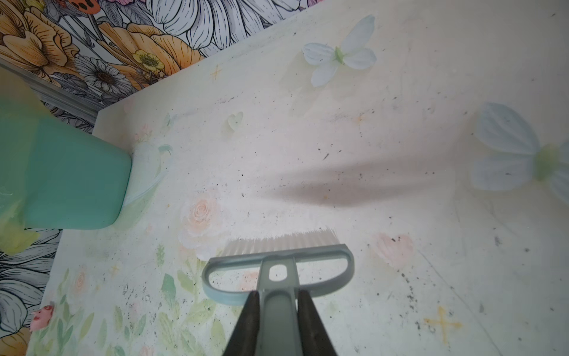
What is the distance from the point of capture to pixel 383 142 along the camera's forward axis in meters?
0.23

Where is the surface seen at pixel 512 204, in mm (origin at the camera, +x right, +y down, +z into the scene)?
(200, 13, 171)

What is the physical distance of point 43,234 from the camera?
0.56m

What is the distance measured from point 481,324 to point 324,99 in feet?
0.88

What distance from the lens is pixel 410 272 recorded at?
19.1 cm

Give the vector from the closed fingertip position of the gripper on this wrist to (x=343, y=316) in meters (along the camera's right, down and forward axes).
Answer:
(0.068, 0.074, 0.113)

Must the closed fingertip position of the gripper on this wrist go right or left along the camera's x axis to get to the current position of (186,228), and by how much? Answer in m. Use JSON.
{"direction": "left", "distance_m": 0.157}

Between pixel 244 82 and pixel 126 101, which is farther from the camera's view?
pixel 126 101

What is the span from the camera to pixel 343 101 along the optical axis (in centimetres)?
26.5

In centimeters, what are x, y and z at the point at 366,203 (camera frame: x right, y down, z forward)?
(9.8, 1.6, 22.3)

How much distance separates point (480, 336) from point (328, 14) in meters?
0.41

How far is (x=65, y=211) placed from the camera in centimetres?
36.8

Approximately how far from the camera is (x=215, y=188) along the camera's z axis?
1.091 feet

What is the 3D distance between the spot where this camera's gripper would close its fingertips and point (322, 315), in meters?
0.15

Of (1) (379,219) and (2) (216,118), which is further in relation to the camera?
(2) (216,118)

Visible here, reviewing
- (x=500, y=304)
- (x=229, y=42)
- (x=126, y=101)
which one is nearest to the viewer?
(x=500, y=304)

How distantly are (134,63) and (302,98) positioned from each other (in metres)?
0.46

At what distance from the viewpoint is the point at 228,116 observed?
0.36 m

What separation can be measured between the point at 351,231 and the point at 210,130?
297 millimetres

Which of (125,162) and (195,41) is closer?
(195,41)

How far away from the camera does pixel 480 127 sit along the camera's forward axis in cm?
19.3

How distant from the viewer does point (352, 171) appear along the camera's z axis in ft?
0.78

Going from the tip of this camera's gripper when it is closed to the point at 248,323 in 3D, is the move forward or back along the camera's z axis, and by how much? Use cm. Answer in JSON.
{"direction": "back", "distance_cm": 2.5}

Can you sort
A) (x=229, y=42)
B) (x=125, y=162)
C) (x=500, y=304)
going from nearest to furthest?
(x=500, y=304)
(x=229, y=42)
(x=125, y=162)

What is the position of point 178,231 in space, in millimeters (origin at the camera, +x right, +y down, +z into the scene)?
(-174, 70, 348)

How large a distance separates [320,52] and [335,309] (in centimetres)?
32.4

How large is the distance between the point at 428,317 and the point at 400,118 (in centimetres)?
19.0
